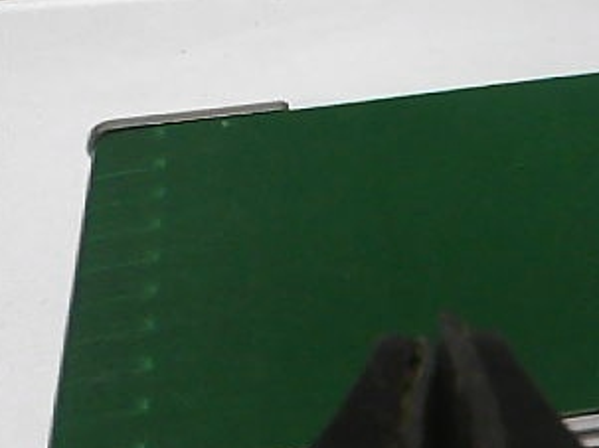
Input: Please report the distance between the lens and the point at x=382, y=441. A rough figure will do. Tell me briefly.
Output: In this image, the depth of the point at x=382, y=441 is roughly 9 cm.
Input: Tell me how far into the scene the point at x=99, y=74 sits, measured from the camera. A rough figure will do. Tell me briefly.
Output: Measured from the camera, the point at x=99, y=74 is 53 cm away.
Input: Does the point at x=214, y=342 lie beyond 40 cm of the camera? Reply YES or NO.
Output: NO
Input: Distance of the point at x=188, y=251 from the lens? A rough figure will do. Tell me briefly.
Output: The camera is separated from the point at x=188, y=251 by 36 cm.
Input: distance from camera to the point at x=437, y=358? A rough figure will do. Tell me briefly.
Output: The depth of the point at x=437, y=358 is 12 cm.
